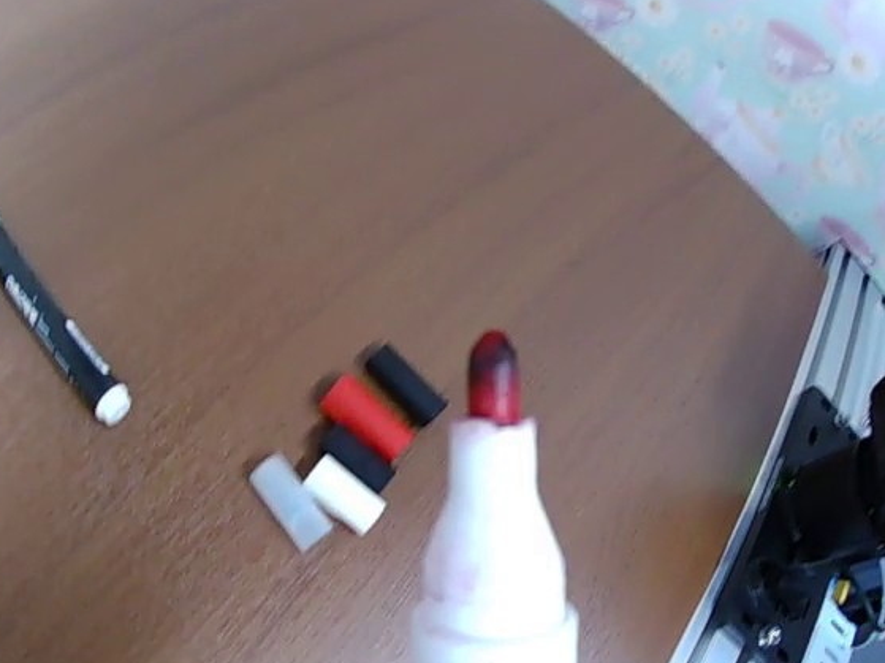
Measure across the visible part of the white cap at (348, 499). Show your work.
Physical size ≈ 3.0 cm
Edge pixels: (313, 470), (374, 521)
Size in pixels = √((374 − 313)² + (521 − 470)²) = 80 px
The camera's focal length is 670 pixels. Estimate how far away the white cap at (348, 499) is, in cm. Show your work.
Distance = focal length × physical size / size in pixels = 670 × 3.0 / 80 = 25.1 cm
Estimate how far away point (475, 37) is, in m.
0.421
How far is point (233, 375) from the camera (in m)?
0.260
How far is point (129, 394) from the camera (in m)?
0.237
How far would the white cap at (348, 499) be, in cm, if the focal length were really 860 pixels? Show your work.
Distance = focal length × physical size / size in pixels = 860 × 3.0 / 80 = 32.2 cm
